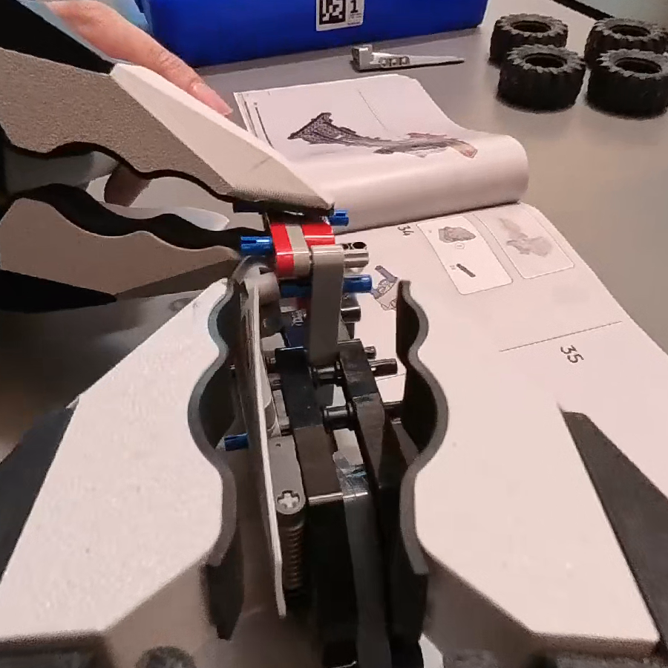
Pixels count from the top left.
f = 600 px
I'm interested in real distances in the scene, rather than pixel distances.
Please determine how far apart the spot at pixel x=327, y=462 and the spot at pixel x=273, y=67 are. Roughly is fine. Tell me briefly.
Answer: Close to 0.41 m.
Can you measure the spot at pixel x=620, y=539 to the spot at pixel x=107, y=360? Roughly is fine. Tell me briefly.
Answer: I get 0.22 m.
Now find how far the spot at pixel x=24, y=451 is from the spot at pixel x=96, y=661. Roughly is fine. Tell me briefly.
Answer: I'd say 0.03 m.
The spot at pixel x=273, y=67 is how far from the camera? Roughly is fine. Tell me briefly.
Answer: It's 0.47 m away.
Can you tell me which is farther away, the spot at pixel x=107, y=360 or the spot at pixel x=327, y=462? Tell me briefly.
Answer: The spot at pixel x=107, y=360 is further.
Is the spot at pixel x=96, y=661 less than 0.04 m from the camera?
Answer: no
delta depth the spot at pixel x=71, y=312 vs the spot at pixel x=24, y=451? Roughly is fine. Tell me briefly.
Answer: Roughly 0.18 m.
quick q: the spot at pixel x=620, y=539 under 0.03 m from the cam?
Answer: no
